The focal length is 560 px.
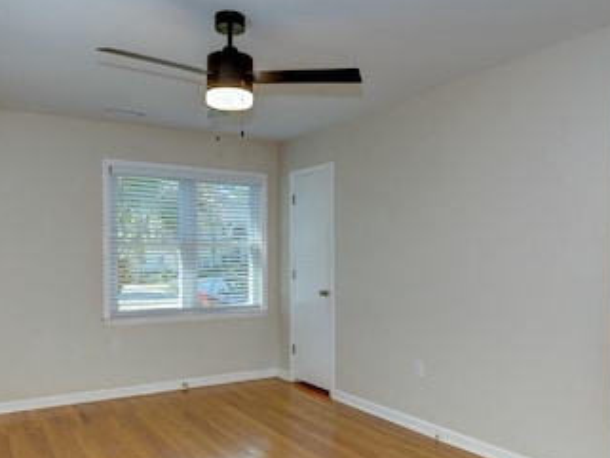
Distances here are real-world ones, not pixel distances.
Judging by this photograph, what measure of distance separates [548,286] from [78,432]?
10.8ft

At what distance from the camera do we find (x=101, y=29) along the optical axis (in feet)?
9.73

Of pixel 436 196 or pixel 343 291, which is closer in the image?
pixel 436 196

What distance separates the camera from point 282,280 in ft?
18.8

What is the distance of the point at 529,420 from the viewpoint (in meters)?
3.22

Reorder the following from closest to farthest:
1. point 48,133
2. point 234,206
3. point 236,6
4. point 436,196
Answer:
point 236,6, point 436,196, point 48,133, point 234,206

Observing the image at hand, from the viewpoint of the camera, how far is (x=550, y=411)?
123 inches

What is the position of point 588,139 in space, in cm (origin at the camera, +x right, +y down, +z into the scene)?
(151, -47, 302)

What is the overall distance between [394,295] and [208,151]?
7.66ft

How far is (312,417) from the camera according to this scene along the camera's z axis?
4.31m

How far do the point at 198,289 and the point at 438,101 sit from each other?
2.81 m

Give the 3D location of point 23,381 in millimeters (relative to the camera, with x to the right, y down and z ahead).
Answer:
(-2313, 1255, 4467)

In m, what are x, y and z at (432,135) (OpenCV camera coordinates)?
(0.90, -0.65, 3.99)

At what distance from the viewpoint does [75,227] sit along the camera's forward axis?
15.5 ft

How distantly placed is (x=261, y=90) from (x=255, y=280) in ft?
7.64

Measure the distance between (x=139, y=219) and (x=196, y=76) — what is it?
71.9 inches

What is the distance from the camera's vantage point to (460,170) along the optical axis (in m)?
3.77

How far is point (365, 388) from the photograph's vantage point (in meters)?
4.52

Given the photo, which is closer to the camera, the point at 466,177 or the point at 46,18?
the point at 46,18

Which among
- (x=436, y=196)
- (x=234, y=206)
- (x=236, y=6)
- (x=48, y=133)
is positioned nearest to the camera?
(x=236, y=6)

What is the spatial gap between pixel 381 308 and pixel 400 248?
0.54 metres

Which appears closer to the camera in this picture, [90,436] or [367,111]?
[90,436]

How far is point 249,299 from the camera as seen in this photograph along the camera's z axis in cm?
564
